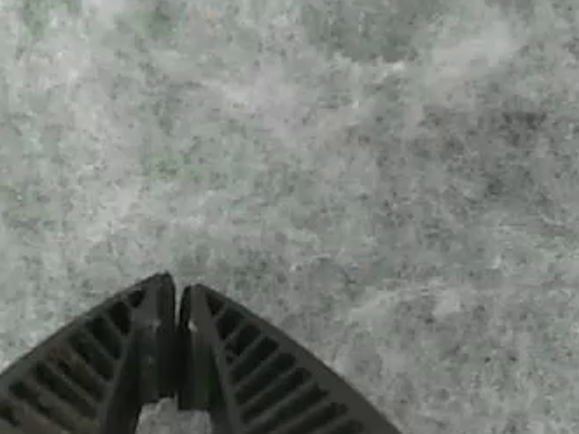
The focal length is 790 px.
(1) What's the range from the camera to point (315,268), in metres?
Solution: Point (315,268) sits about 0.14 metres away.
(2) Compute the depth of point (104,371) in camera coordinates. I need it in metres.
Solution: Looks like 0.11 metres.
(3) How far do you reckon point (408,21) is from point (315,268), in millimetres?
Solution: Roughly 48 millimetres in a straight line.
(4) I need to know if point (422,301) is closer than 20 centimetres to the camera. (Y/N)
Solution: Y
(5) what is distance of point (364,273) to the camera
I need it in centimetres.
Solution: Looks like 14 centimetres.
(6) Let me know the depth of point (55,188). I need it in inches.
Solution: 5 inches, roughly.
